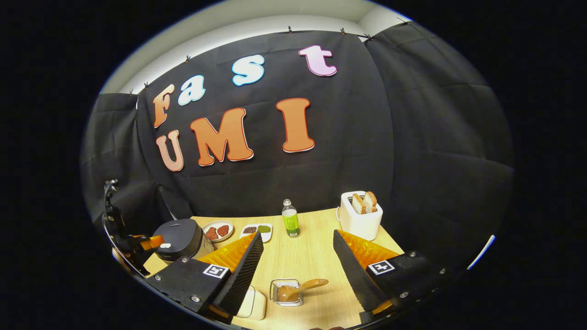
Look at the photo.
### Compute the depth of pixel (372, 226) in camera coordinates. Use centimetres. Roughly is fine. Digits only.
41

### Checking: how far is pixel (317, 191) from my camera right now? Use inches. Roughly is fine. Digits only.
32

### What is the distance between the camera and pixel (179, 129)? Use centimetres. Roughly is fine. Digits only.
70

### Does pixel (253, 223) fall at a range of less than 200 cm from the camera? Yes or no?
Yes.

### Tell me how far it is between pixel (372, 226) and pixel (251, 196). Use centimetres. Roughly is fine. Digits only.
67

